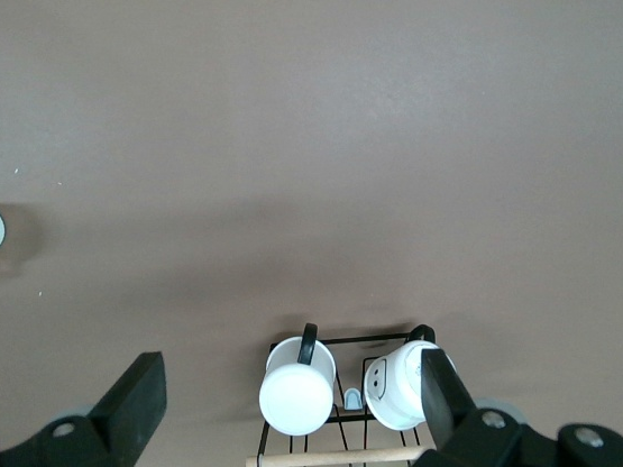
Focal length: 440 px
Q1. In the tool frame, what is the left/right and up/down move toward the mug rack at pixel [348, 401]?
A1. To center the mug rack at pixel [348, 401] on the tool axis, the gripper moves 45 mm to the right and 224 mm down.

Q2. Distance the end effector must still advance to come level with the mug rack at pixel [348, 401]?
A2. The mug rack at pixel [348, 401] is 334 mm ahead.

